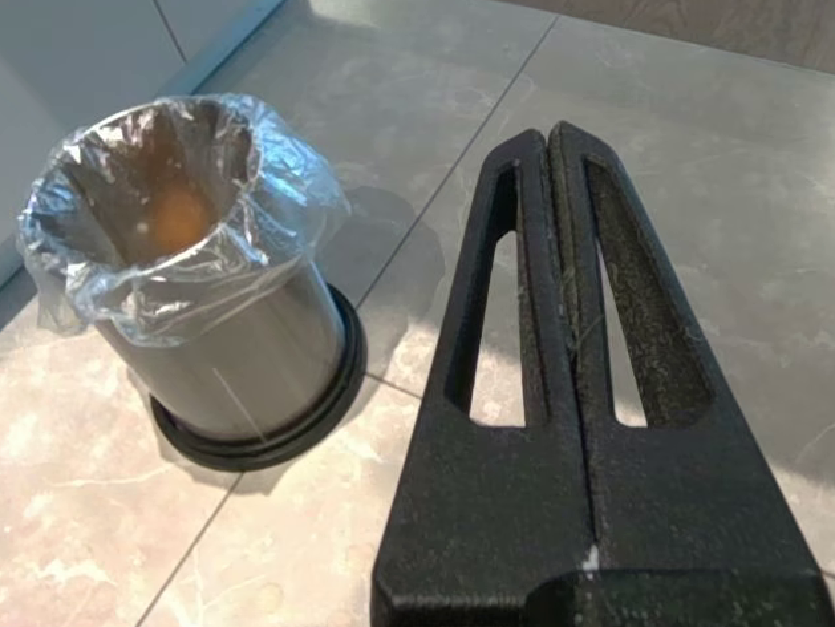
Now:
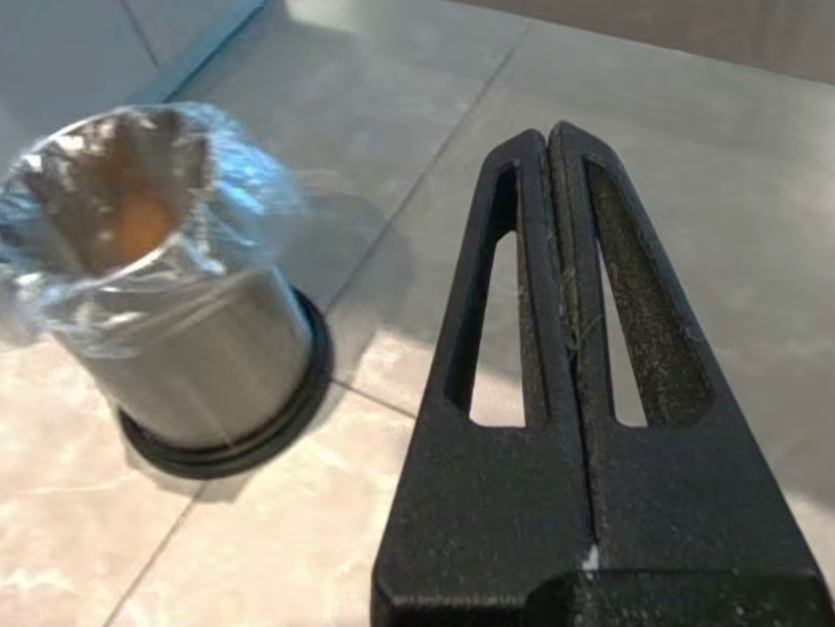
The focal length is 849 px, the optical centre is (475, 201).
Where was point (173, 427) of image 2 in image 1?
[207, 419]
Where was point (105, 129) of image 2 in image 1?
[145, 120]
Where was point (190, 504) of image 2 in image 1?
[225, 496]
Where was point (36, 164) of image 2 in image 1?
[76, 155]
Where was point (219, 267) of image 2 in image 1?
[264, 257]
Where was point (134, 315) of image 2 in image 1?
[181, 304]
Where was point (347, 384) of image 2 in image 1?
[380, 377]
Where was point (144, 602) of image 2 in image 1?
[181, 593]
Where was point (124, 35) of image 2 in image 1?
[152, 28]
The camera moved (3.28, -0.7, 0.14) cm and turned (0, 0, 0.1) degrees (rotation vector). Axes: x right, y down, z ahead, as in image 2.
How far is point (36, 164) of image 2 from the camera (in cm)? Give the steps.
Match in image 1: (76, 155)
Lens distortion: small
With the camera's turn undone = (76, 155) rotated by (0, 0, -0.1) degrees = (76, 156)
Parallax in x = 76 - 36 = 40 px
Pixels from centre = 76 - 475 = -399 px
Depth = (focal length * move right - pixels from centre * move ahead) / parallax = (849 * 3.28 - (-399) * 0.14) / 40 = (2784.72 - (-55.86)) / 40 = 2840.58 / 40 = 71.0 cm
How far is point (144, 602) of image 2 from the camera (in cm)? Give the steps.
Match in image 1: (181, 593)
Lens distortion: small
With the camera's turn undone = (181, 593) rotated by (0, 0, -0.1) degrees = (182, 594)
Parallax in x = 182 - 144 = 38 px
Pixels from centre = 182 - 475 = -293 px
Depth = (focal length * move right - pixels from centre * move ahead) / parallax = (849 * 3.28 - (-293) * 0.14) / 38 = (2784.72 - (-41.02)) / 38 = 2825.74 / 38 = 74.4 cm
